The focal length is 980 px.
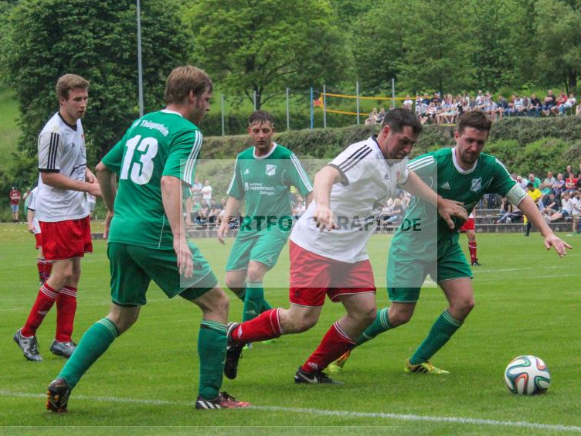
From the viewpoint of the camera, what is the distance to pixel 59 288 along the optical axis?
9.53 m

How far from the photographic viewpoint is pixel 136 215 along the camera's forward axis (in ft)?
21.6

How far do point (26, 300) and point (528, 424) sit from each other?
458 inches

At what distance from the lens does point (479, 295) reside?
14.7 meters

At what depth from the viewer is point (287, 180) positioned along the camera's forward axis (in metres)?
10.4

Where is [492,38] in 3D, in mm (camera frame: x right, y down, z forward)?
(15462, -13748, 74678)

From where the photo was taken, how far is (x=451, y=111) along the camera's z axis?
5010 cm

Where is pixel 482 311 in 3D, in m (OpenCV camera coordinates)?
(2.46, 1.20, 12.50)

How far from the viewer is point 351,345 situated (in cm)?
781

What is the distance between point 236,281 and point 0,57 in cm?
5724

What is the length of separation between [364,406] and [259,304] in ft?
12.1

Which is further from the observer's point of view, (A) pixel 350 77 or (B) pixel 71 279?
(A) pixel 350 77

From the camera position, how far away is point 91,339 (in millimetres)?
6658

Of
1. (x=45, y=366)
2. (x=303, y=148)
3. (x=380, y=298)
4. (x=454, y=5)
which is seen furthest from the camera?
(x=454, y=5)

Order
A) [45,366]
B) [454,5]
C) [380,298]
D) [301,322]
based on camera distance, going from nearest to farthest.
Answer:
[301,322]
[45,366]
[380,298]
[454,5]

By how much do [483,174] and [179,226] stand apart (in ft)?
10.4

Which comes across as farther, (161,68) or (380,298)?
(161,68)

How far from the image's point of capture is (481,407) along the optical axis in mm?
6517

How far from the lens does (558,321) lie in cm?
1130

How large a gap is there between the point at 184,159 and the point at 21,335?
3.94 m

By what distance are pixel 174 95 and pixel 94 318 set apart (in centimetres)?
681

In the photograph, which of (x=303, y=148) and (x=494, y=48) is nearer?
(x=303, y=148)

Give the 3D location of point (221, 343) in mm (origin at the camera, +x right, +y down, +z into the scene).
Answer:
(-473, 860, 6705)
